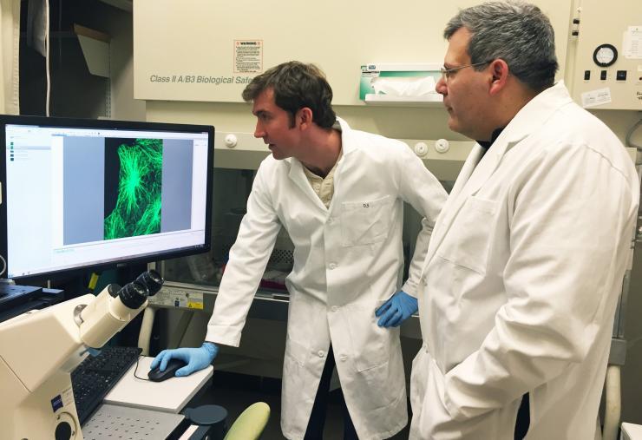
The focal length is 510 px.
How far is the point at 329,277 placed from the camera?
4.92 feet

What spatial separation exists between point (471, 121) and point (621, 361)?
3.05 feet

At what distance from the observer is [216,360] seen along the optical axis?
2.53m

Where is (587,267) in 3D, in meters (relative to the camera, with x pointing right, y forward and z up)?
(0.41, 0.80, -0.07)

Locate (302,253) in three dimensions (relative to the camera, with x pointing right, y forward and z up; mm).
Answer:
(-58, 1589, -105)

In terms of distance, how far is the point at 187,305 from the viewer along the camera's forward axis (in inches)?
71.2

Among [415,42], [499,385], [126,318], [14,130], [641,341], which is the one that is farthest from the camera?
[641,341]

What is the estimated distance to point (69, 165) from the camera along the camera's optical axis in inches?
49.0

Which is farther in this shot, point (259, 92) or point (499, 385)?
point (259, 92)

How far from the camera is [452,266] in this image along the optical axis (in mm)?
1021

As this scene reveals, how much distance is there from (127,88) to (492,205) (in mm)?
2103

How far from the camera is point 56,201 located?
1231 millimetres

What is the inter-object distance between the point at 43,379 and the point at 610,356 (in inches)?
57.1

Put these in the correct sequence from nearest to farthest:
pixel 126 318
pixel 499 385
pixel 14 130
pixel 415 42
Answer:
pixel 126 318 → pixel 499 385 → pixel 14 130 → pixel 415 42

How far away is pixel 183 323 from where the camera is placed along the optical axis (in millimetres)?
2123

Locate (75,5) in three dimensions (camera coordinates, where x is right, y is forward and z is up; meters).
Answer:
(-1.13, 2.36, 0.98)

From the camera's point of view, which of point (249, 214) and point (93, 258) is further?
point (249, 214)

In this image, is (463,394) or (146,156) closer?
(463,394)

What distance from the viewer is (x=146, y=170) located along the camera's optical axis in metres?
1.46

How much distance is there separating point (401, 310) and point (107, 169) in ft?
2.95

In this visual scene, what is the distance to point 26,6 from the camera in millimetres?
1794

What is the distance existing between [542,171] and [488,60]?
0.26 metres

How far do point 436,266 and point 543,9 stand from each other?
0.95 meters
